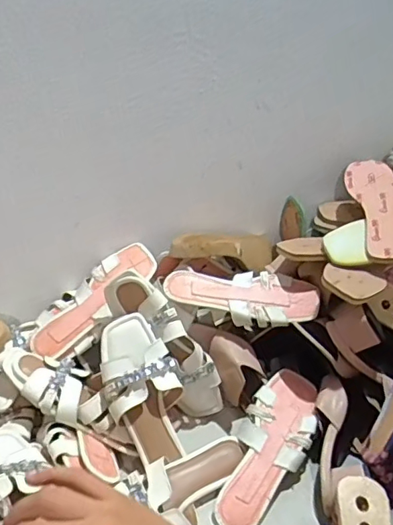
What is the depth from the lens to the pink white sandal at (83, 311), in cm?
81.9
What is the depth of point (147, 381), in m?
0.69
